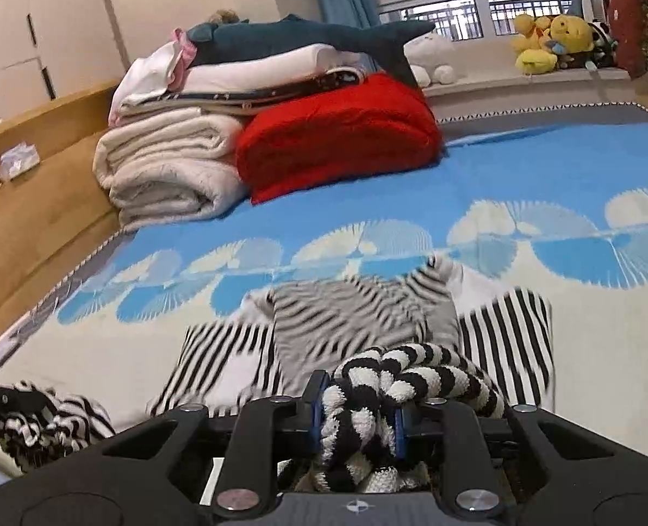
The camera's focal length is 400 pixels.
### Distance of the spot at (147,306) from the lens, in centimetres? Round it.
83 centimetres

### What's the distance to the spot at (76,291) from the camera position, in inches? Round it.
42 inches

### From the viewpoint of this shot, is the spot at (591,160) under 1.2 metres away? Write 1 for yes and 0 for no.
1

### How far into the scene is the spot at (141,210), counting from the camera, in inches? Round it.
53 inches

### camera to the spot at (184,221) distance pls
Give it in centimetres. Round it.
126 centimetres

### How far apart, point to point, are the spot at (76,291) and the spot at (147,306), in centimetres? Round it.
43 centimetres

